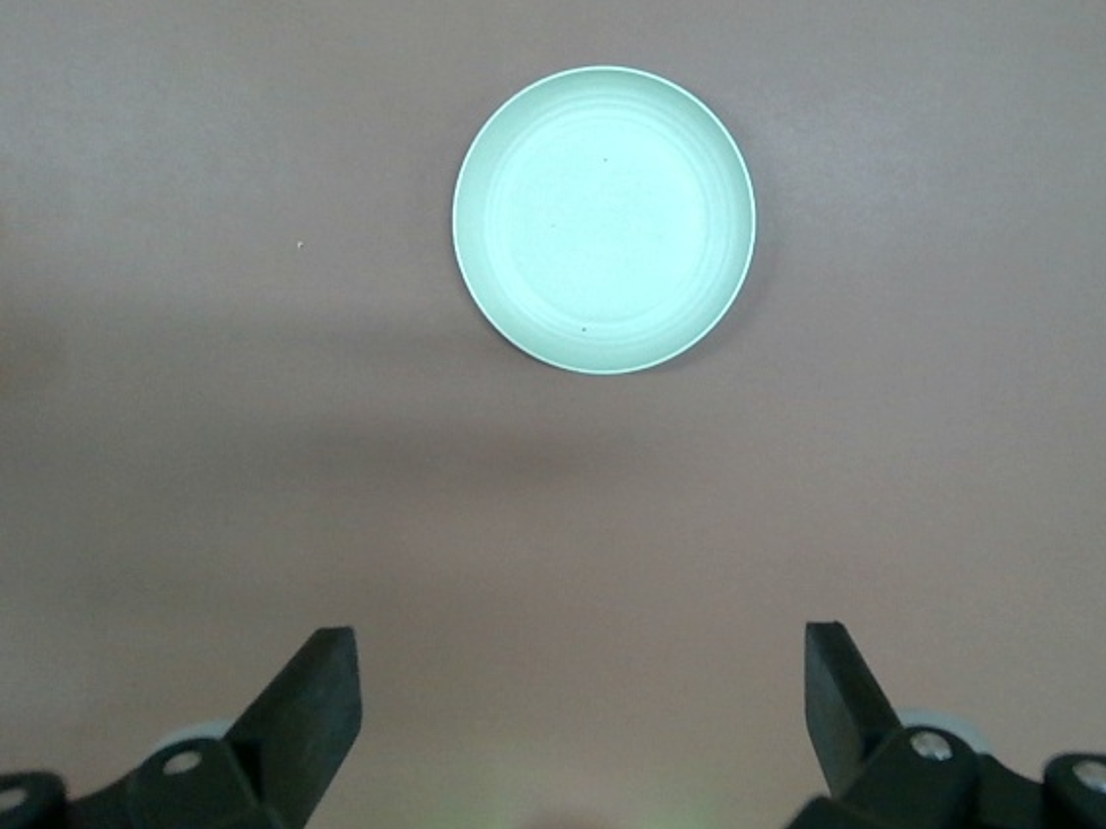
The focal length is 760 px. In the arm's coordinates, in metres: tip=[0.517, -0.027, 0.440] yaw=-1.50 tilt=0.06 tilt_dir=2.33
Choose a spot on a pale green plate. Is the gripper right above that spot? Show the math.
Pale green plate: at (603, 198)
Going straight down, the gripper lands at: (639, 356)
Offset right in the image ≈ -0.027 m
Offset up in the image ≈ 0.119 m
Image right, in the arm's axes = (cos(yaw), sin(yaw)) = (cos(-1.50), sin(-1.50)) = (0.071, -0.997)
Image up, in the arm's axes = (-sin(yaw), cos(yaw)) = (0.997, 0.071)
Move = offset right × image right + offset up × image up = -0.027 × (0.071, -0.997) + 0.119 × (0.997, 0.071) = (0.117, 0.035) m
Goal = tip + move = (0.517, -0.027) + (0.117, 0.035) = (0.634, 0.008) m
Distance to move = √(0.117² + 0.035²) = 0.122 m
Lined up (within 0.02 m)? 0.122 ≥ 0.02, so no
